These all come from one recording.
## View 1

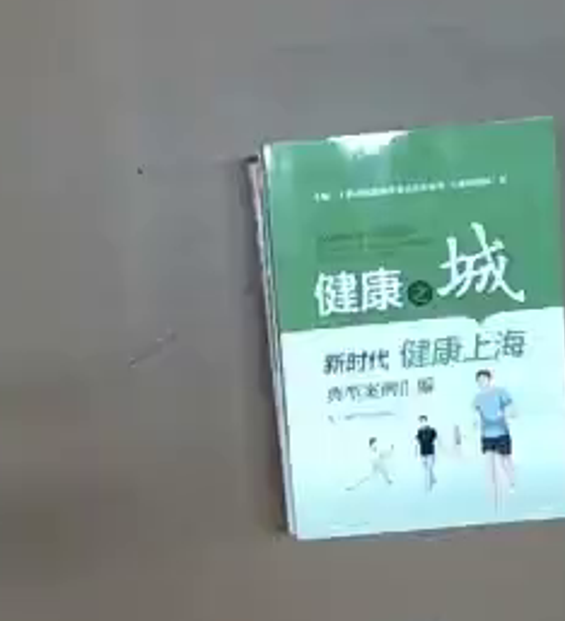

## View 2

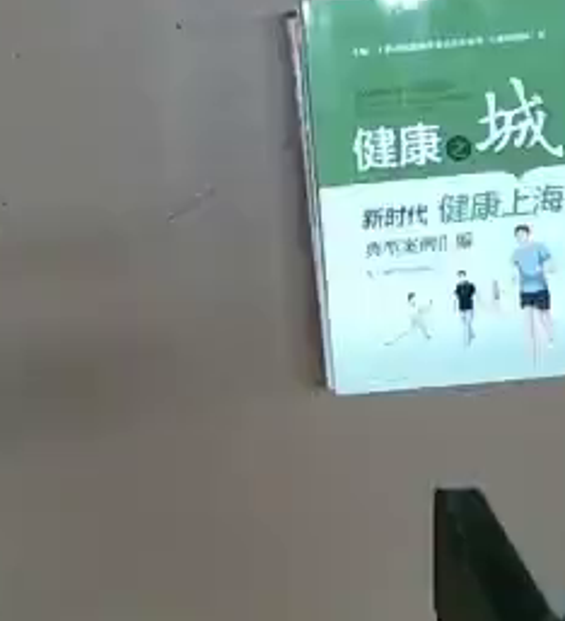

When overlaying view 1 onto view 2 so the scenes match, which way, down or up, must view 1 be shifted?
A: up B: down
A
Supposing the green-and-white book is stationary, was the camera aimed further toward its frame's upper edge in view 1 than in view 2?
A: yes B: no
A
